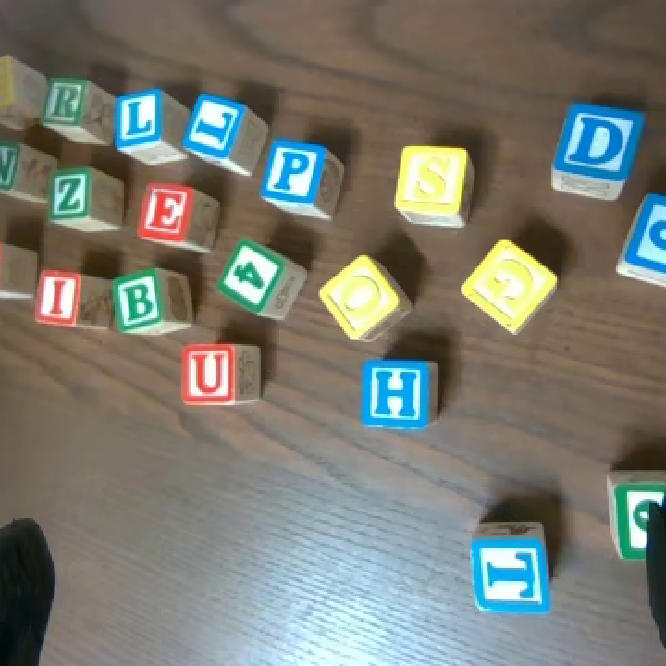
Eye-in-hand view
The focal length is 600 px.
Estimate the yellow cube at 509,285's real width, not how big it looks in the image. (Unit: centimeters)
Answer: 3.1 cm
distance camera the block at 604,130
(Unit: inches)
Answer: 9.9 in
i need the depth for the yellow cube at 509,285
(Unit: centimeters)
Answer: 25.9 cm
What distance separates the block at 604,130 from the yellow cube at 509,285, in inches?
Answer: 3.0 in
